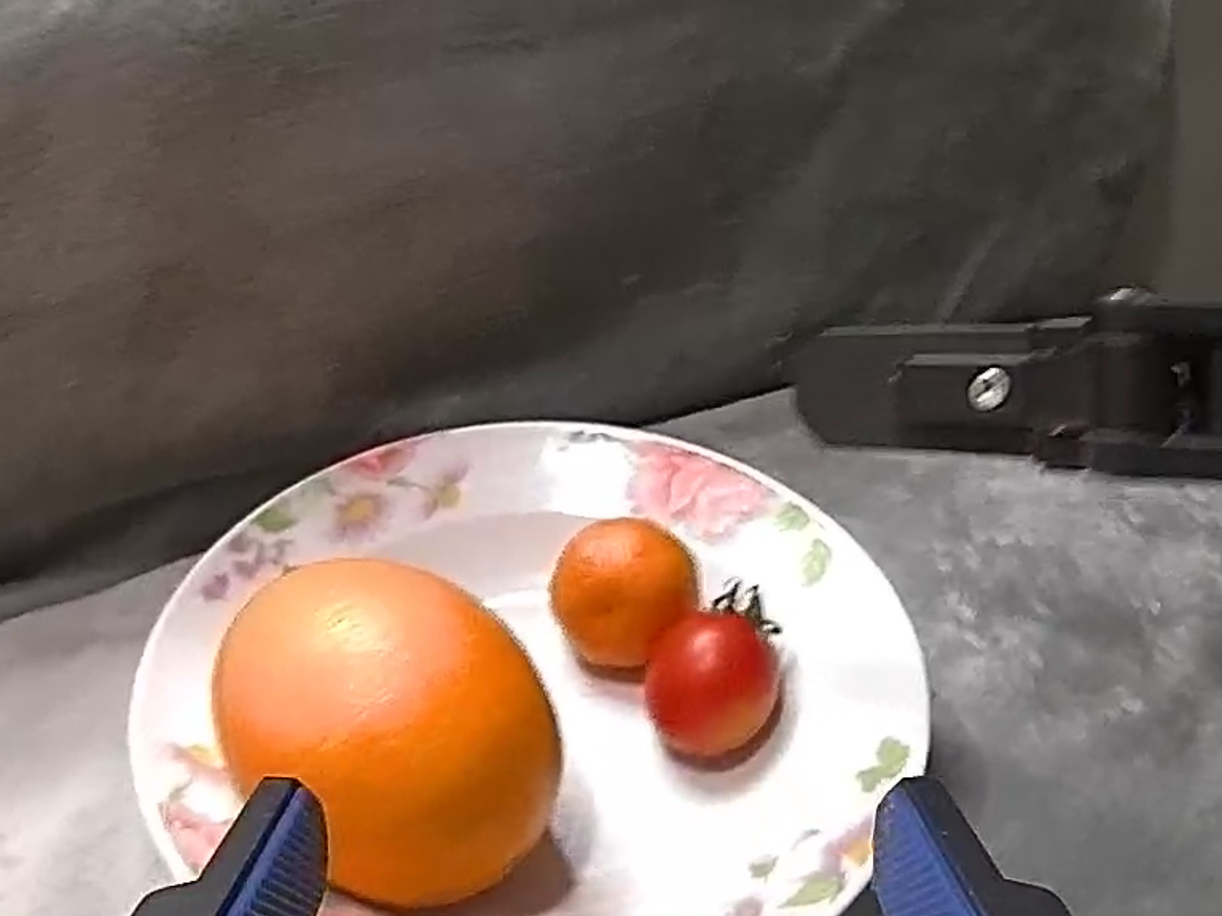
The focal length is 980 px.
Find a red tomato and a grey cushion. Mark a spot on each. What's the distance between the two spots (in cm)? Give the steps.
Red tomato: at (712, 668), depth ≈ 21.4 cm
Grey cushion: at (40, 214), depth ≈ 20.1 cm
Gap in the image plane ≈ 19.4 cm
Depth gap = 21.4 − 20.1 = 1.3 cm
Distance = √(gap in the image plane² + depth gap²) = √(19.4² + 1.3²) = 19.4 cm
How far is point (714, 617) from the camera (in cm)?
22.0
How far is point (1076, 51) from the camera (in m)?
0.331
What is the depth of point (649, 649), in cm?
23.4
